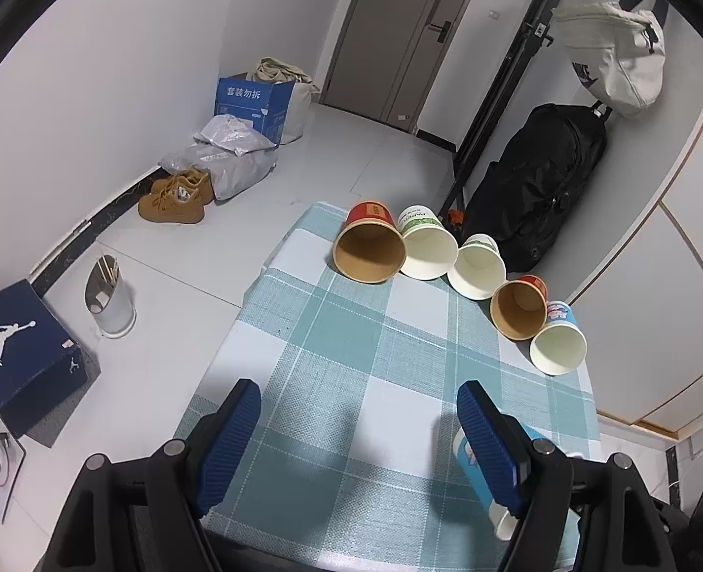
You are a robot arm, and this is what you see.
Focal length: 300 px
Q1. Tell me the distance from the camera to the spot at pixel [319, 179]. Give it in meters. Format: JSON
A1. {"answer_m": 1.350}

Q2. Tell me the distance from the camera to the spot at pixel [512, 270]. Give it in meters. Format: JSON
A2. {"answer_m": 0.631}

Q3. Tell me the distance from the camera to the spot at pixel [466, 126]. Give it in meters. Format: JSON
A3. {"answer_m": 2.204}

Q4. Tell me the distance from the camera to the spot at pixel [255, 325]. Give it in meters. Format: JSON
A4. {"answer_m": 0.248}

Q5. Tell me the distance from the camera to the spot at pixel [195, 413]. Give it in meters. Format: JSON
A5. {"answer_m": 0.181}

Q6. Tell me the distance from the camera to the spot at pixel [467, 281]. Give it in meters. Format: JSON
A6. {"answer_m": 0.360}

